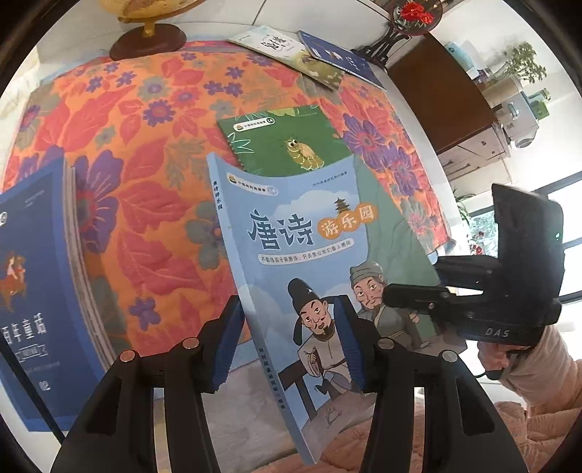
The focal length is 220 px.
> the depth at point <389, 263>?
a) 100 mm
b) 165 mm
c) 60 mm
b) 165 mm
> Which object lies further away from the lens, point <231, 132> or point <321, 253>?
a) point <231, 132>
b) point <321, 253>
a) point <231, 132>
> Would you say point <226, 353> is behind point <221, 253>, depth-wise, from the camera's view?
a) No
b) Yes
a) No
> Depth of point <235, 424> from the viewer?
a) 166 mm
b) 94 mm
a) 166 mm
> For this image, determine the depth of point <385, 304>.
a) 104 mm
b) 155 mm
b) 155 mm
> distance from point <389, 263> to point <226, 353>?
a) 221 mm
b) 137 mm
b) 137 mm
